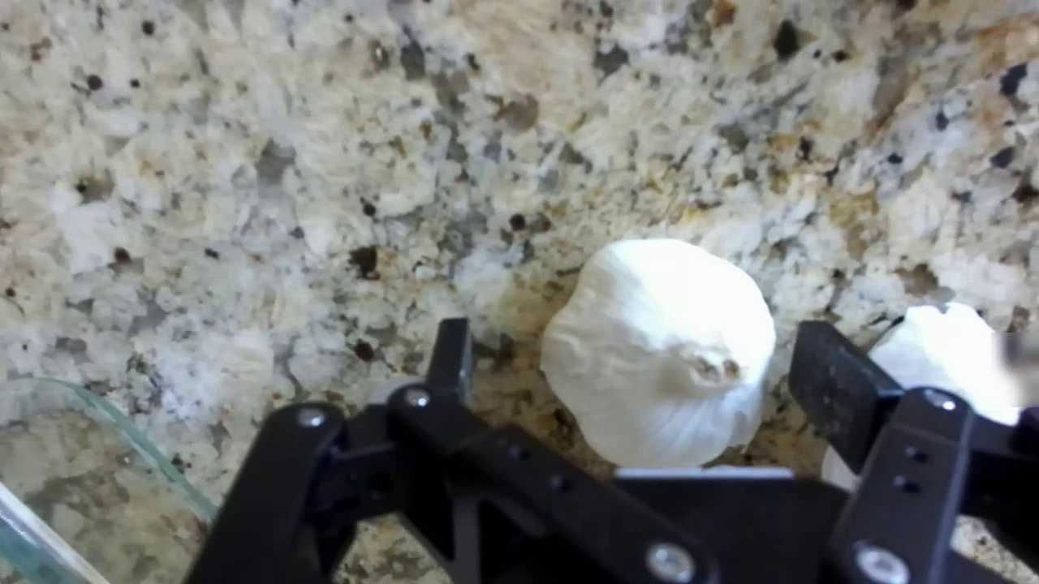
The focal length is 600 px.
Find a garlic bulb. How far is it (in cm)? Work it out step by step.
Position in the image: (657, 353)
Edges: (541, 353), (773, 353)
Size in the image = 773 − 541 = 232 px
Actual size ≈ 5.5 cm
Depth = focal length × actual size ÷ size in the image = 600 × 5.5 ÷ 232 = 14.2 cm
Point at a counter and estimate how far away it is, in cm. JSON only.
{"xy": [243, 195], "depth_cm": 16.9}
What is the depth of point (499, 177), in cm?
16.5
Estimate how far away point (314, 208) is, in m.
0.170
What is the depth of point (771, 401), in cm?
18.3
